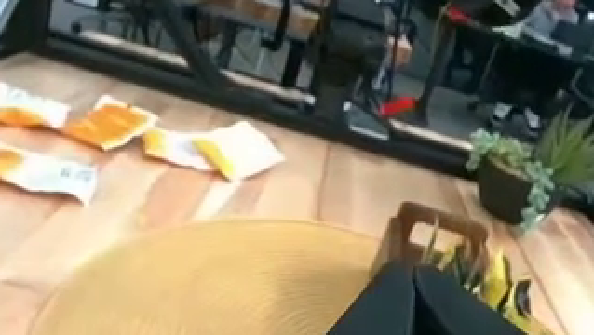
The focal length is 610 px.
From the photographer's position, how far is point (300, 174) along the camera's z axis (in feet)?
2.03

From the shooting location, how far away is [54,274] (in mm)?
371

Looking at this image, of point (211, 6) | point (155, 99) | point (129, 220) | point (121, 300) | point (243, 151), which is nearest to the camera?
point (121, 300)

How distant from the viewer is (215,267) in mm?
417

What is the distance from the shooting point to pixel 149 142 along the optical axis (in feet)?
1.91

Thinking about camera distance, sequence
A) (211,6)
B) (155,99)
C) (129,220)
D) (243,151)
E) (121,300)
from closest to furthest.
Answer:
1. (121,300)
2. (129,220)
3. (243,151)
4. (155,99)
5. (211,6)

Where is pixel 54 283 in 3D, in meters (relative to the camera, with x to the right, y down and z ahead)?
(-0.138, 0.068, 0.363)

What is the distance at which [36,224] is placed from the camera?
16.50 inches

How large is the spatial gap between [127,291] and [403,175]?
401 mm

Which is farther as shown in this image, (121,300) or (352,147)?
(352,147)

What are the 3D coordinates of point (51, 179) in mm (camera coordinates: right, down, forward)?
(-184, 10, 479)

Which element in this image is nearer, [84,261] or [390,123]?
[84,261]

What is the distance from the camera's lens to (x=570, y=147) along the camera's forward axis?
62.1 centimetres

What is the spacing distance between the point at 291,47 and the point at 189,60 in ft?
3.10

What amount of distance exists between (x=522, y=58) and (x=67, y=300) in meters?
3.85

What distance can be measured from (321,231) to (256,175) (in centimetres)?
10.6

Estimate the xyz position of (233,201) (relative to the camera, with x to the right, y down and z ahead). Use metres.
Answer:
(-0.052, 0.029, 0.521)

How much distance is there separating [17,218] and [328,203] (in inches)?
10.20

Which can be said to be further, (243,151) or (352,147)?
(352,147)

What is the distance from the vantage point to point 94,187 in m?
0.48

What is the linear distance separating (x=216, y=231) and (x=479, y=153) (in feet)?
1.19

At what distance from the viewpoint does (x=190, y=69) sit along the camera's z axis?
773 mm

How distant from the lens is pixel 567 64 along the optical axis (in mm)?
3733
